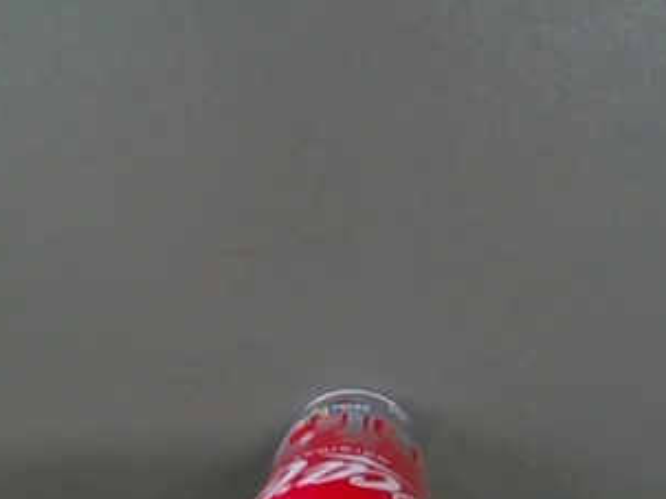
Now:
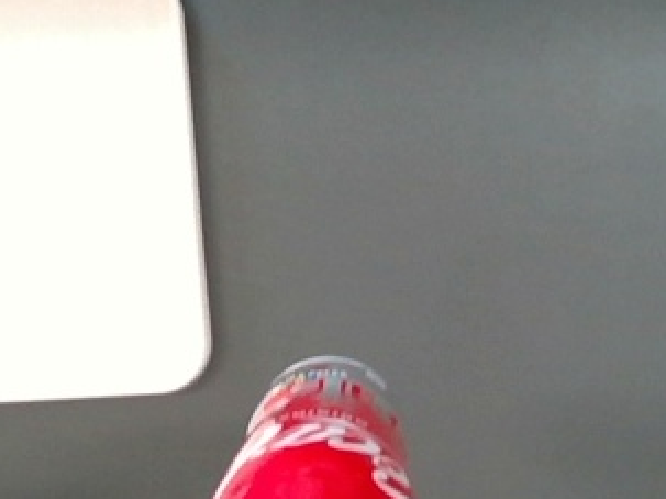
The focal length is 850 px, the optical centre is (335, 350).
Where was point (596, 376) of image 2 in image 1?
[540, 261]
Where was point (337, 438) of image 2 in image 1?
moved
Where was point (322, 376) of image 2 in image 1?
moved
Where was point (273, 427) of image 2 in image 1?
moved
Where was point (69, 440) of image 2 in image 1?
out of view
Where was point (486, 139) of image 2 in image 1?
out of view
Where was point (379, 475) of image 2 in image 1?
moved
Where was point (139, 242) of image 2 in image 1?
out of view
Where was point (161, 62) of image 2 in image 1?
out of view
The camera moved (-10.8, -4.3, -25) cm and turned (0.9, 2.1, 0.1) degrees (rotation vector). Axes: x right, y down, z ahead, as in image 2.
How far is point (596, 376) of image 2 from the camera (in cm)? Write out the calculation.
Match in image 1: (540, 261)
Lens distortion: small
With the camera's turn undone = (540, 261) rotated by (-0.9, -2.1, -0.1) degrees = (507, 275)
Disparity in y = 275 - 376 = -101 px
Pixels from centre = 275 - 350 = -75 px
Depth = (focal length · move down - pixels from centre · move ahead) / disparity = (850 · (-4.3) - (-75) · (-25)) / (-101) = (-3655 - 1875) / (-101) = -5530 / (-101) = 54.8 cm
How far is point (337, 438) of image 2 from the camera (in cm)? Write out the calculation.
Match in image 1: it moved, so can't triangulate
Depth by eye ≈ 19.7 cm
